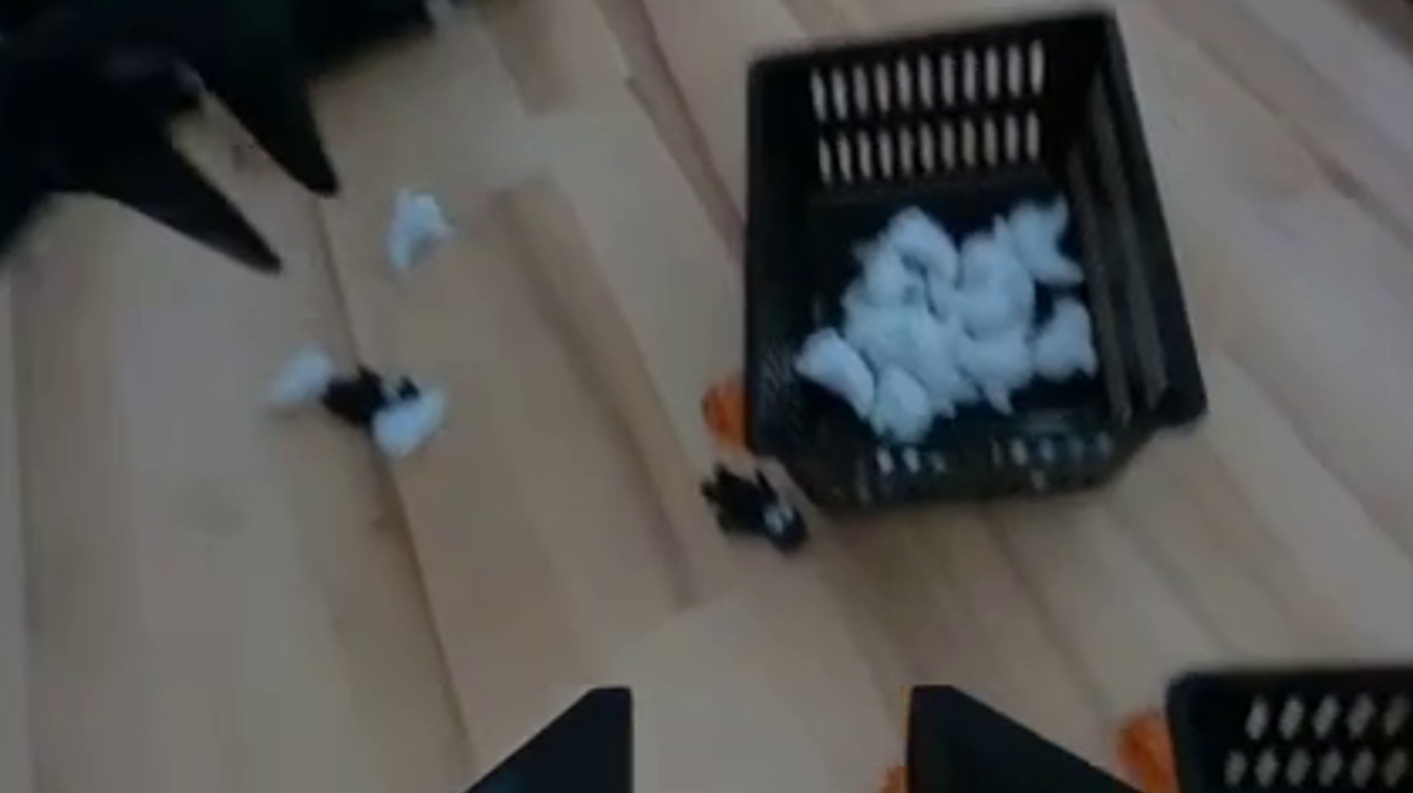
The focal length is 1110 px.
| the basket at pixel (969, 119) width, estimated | 0.111 meters |
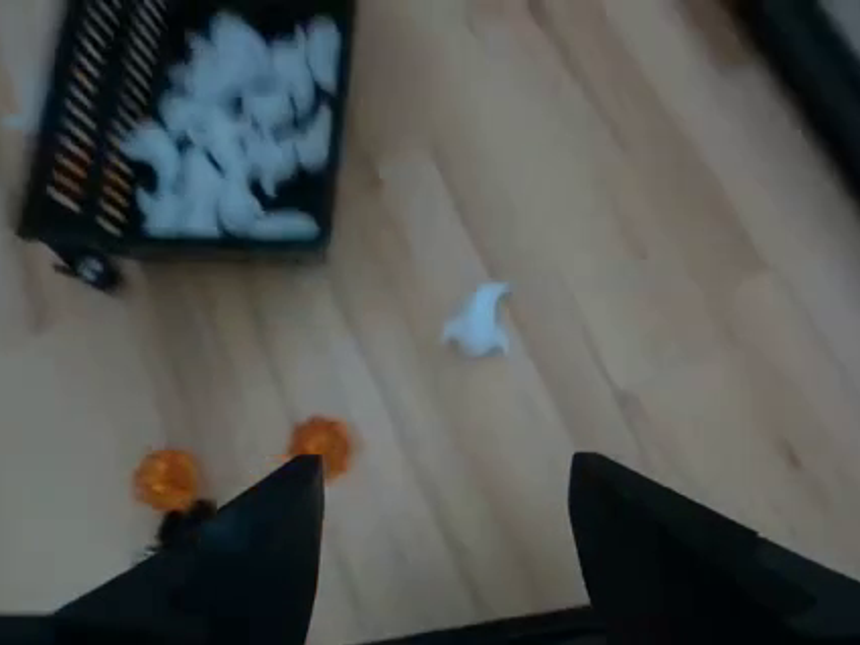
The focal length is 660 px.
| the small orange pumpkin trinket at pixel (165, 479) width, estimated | 0.025 meters |
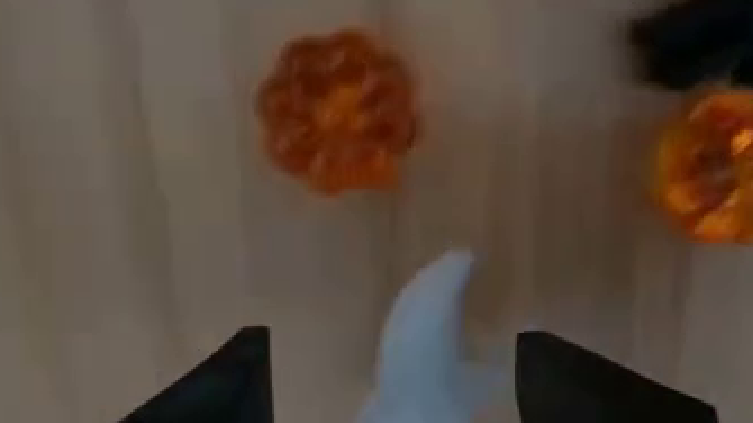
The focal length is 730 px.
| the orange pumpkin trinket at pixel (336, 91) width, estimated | 0.022 meters |
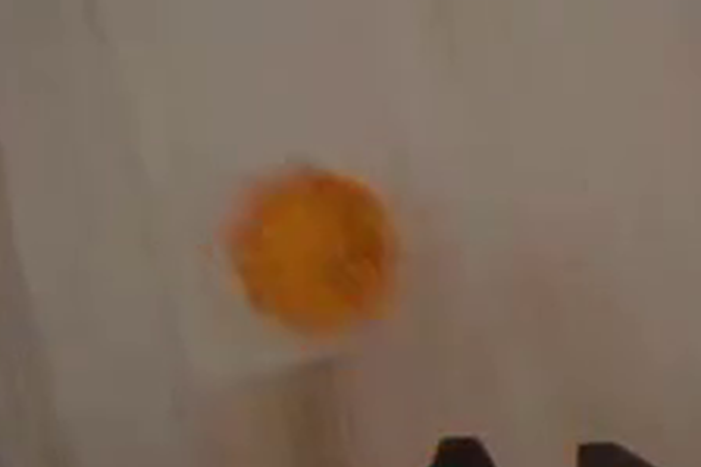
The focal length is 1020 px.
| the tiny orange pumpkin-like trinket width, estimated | 0.025 meters |
